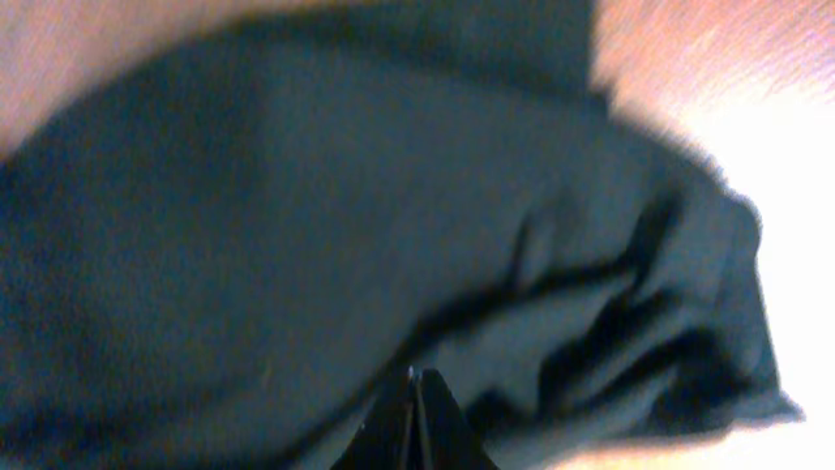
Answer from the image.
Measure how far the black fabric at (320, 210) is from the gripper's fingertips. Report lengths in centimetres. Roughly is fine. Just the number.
17
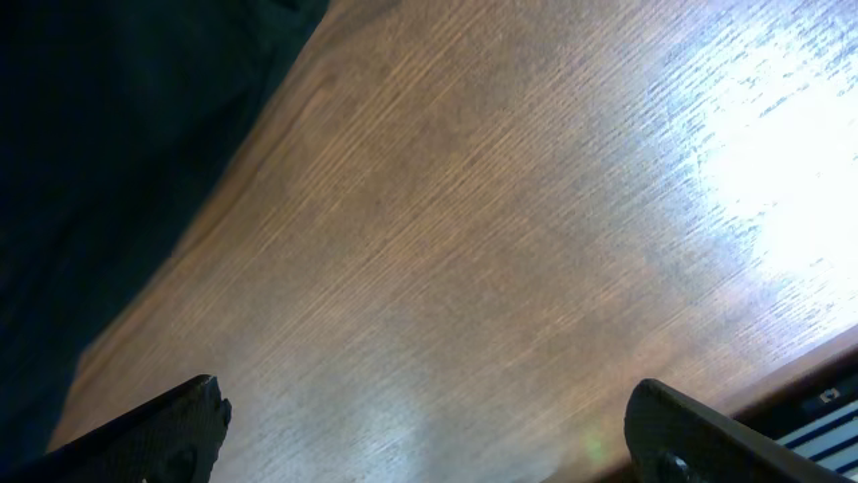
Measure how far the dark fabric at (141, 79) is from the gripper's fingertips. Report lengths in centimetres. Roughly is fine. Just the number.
20
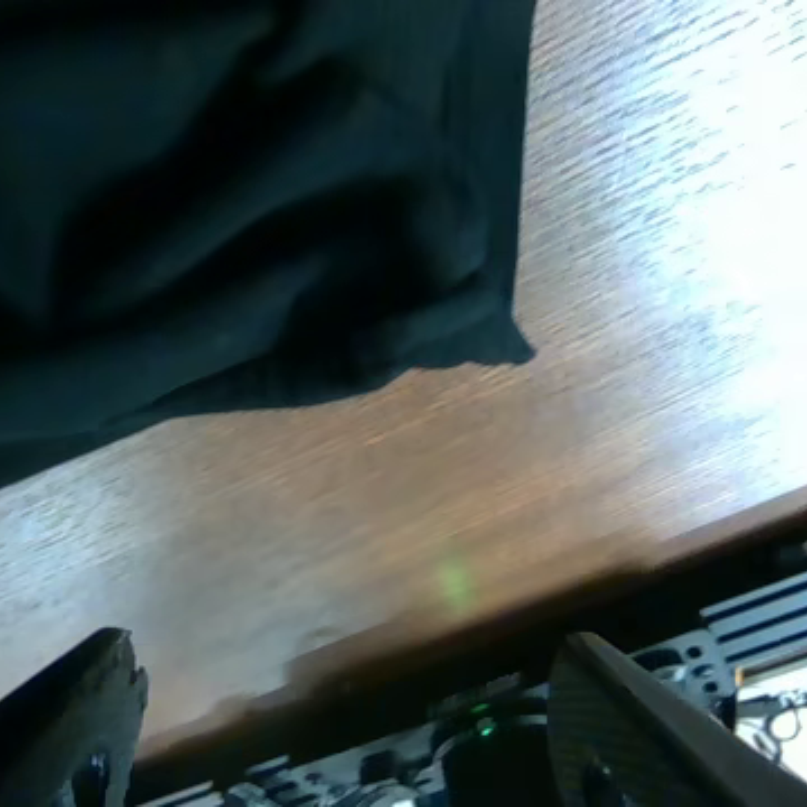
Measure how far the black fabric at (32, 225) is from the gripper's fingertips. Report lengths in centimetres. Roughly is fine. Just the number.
13
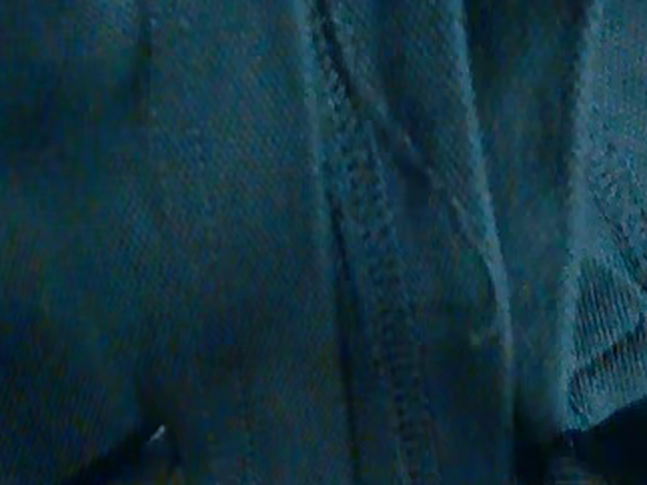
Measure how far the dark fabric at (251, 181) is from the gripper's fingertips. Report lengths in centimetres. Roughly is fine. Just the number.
4
